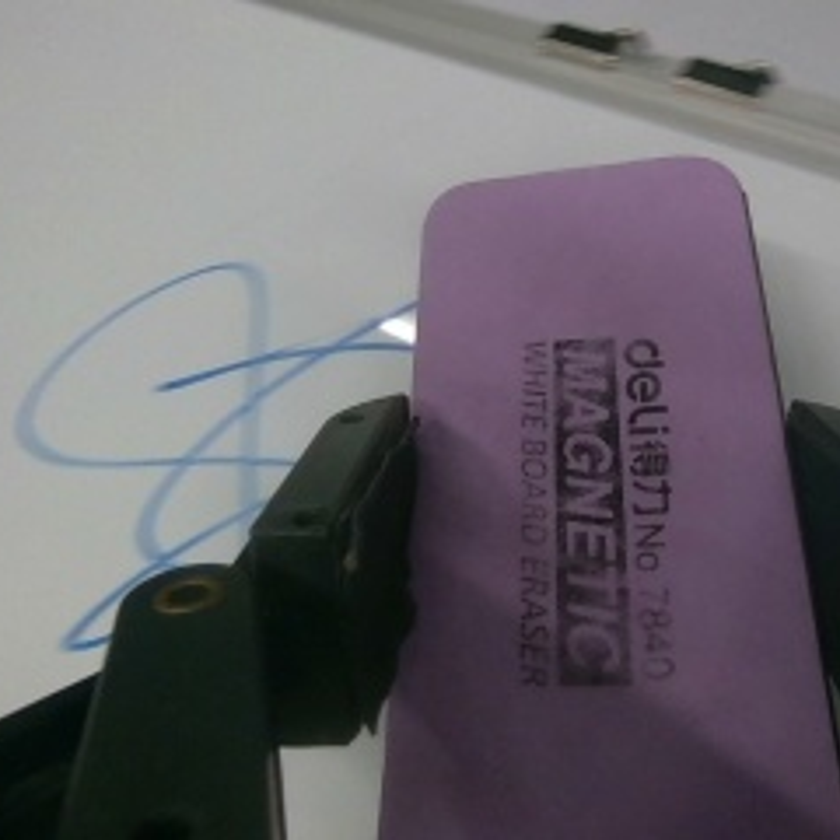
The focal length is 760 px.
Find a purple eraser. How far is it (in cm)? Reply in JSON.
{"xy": [610, 705], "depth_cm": 7.6}
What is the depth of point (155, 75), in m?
0.194
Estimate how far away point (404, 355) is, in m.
0.144
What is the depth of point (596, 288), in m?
0.094
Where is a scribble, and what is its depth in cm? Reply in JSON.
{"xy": [271, 365], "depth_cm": 14.8}
